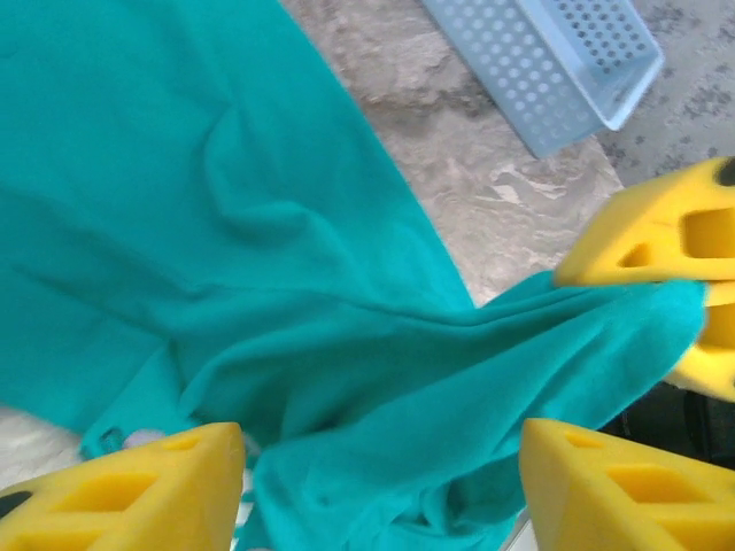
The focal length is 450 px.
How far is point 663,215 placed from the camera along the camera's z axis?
95 millimetres

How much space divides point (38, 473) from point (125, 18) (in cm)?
26.4

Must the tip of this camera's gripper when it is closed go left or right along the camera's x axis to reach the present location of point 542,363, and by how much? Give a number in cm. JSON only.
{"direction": "right", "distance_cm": 3.7}

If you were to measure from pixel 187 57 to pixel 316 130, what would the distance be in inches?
3.78

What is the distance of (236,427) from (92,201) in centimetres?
20.4

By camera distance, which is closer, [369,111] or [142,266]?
[142,266]

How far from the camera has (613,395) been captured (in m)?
0.105

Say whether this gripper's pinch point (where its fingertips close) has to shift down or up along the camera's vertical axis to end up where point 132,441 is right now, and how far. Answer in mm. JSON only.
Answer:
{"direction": "down", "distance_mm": 42}

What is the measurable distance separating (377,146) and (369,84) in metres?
0.072

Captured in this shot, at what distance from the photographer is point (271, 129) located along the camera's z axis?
31.3 cm

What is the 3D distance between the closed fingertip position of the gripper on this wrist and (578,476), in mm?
39

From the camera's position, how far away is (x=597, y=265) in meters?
0.099

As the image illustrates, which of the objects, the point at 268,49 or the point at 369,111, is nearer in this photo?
the point at 268,49

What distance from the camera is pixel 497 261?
1.332ft

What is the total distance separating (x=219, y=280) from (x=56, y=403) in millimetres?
95

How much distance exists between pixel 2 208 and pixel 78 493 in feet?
0.699

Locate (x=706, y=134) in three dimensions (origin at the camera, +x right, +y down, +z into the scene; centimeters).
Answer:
(41.5, -17.6, 55.4)

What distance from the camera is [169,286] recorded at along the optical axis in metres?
0.240

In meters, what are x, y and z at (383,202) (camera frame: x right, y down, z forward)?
(0.007, -0.055, 0.335)

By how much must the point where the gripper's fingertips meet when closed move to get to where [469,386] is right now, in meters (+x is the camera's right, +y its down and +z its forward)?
(0.023, -0.007, 0.023)

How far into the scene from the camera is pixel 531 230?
44.6cm

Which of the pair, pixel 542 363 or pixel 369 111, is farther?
pixel 369 111

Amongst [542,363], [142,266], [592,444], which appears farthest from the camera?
[142,266]

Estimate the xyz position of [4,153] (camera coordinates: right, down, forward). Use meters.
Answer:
(-0.186, -0.062, 0.224)

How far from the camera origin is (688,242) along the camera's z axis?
0.328 ft

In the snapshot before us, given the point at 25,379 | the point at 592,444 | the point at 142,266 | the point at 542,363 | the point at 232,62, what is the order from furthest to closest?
1. the point at 232,62
2. the point at 142,266
3. the point at 25,379
4. the point at 542,363
5. the point at 592,444

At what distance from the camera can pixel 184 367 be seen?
233 mm
